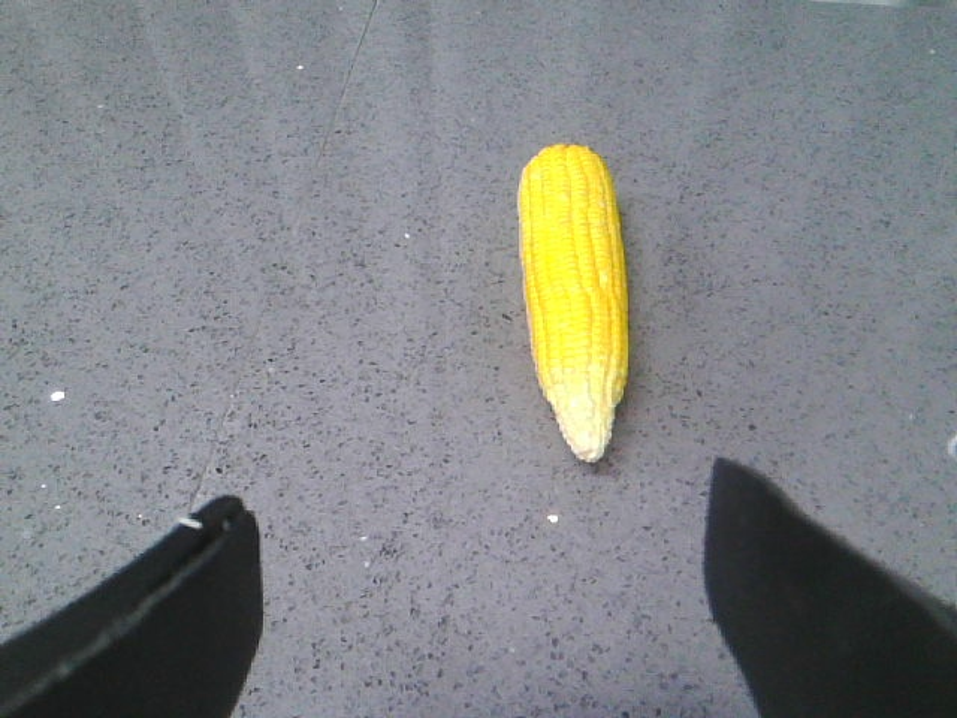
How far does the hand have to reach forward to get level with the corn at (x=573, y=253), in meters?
0.231 meters.
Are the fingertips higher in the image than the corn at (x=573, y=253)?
No.
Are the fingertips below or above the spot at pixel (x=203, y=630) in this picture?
Above.
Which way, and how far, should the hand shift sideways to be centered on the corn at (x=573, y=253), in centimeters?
Right by 4.1 centimeters.
